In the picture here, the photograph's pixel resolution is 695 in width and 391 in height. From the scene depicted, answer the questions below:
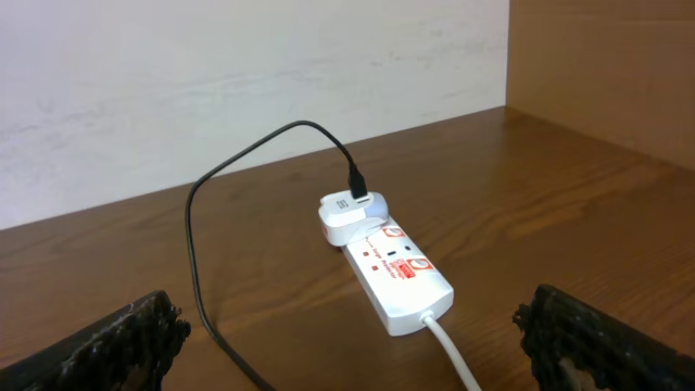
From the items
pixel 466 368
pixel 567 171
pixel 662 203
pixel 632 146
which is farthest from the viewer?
pixel 632 146

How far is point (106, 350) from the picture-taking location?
0.229ft

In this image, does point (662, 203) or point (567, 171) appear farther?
point (567, 171)

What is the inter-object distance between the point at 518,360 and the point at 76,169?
23.88 inches

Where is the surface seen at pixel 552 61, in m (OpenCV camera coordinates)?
(0.352, -0.225, 0.592)

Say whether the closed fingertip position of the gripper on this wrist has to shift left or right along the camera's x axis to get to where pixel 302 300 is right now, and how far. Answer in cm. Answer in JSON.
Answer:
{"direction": "left", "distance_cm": 3.9}

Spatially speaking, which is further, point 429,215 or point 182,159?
point 182,159

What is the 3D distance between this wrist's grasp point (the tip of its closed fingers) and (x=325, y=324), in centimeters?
21.8

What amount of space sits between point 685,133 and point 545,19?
275 mm

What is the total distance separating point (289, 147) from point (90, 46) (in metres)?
0.308

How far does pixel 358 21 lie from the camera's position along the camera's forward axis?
55.8 centimetres

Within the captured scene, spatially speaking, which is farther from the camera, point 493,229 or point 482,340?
point 493,229

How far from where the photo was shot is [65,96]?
475mm

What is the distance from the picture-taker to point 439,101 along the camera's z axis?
0.668m

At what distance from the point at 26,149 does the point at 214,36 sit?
30.6 cm

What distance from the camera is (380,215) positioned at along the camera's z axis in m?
0.360

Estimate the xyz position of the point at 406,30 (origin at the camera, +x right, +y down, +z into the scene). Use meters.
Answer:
(0.105, -0.274, 0.590)

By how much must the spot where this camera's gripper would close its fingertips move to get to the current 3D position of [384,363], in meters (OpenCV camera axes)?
(0.030, 0.091, 0.165)

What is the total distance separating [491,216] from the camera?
0.400m

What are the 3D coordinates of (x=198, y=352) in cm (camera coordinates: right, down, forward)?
(-12.3, 13.3, 29.4)

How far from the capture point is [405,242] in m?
0.342

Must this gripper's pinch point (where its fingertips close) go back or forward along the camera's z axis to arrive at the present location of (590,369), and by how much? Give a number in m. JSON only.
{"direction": "back", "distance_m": 0.020}

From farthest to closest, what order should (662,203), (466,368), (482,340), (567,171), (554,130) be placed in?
(554,130) → (567,171) → (662,203) → (482,340) → (466,368)

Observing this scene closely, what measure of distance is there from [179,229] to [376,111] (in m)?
0.378

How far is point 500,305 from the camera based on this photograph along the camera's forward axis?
0.291 m

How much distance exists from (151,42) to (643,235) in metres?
0.627

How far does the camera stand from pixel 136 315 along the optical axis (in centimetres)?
8.1
